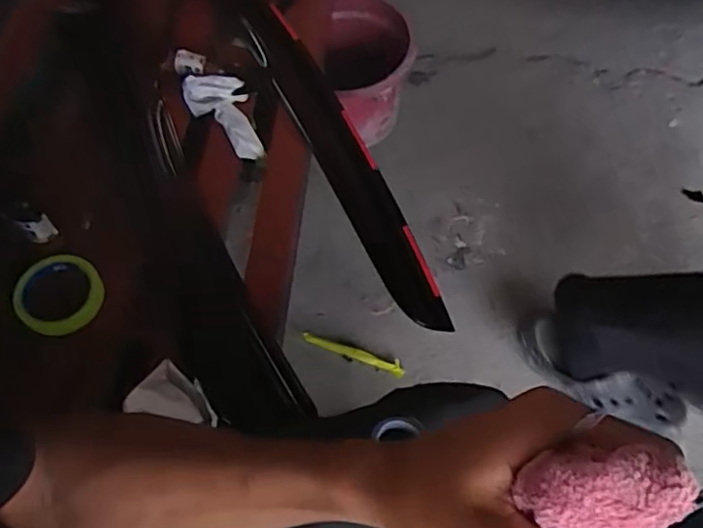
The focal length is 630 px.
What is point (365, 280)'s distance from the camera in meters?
1.292

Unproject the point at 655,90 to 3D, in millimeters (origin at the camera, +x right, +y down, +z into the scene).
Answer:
(833, -474, 1722)

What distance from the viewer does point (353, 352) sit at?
1226 millimetres

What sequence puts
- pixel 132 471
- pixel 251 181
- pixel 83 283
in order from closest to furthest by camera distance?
pixel 132 471 < pixel 83 283 < pixel 251 181

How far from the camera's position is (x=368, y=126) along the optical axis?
4.856 feet

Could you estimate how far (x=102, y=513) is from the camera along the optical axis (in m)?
0.372

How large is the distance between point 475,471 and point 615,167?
5.204 feet

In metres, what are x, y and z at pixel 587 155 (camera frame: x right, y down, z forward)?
(0.639, -0.293, 1.700)

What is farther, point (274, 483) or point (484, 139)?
point (484, 139)

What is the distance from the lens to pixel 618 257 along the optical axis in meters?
1.639

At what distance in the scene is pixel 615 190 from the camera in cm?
162.6

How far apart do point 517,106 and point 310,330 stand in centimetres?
88.8

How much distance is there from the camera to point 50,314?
2.399ft

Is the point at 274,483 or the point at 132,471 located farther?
the point at 132,471

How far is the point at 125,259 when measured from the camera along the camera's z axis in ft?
2.631

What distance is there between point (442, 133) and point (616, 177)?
48.3cm

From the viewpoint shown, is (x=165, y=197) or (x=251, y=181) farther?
(x=251, y=181)

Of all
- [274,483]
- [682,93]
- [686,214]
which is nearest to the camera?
[274,483]

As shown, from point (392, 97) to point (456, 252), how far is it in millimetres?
370

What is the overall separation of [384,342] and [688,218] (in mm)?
836

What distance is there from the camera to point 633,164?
1.630 metres

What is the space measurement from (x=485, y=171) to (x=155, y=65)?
106.6 cm

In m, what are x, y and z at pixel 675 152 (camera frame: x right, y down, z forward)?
(0.817, -0.280, 1.587)
